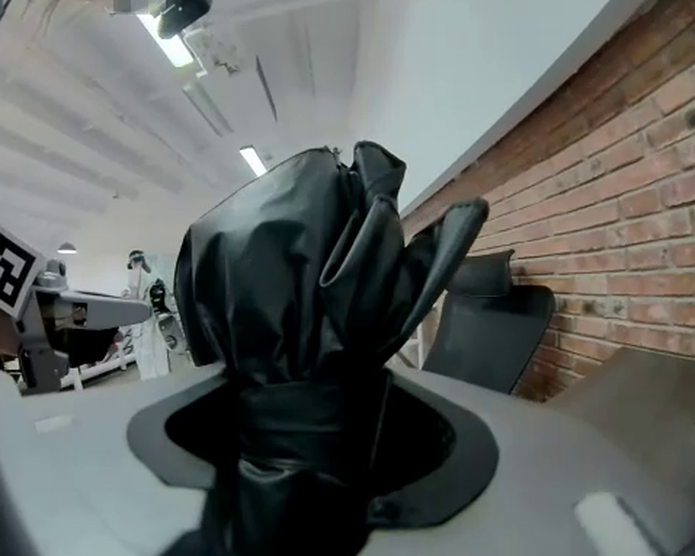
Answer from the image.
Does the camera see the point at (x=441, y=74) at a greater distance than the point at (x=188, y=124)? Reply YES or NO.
NO
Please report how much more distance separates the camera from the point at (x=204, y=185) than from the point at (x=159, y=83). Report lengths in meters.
2.44 metres
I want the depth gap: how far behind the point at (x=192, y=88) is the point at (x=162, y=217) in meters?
2.85 metres
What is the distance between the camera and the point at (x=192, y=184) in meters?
3.52 metres
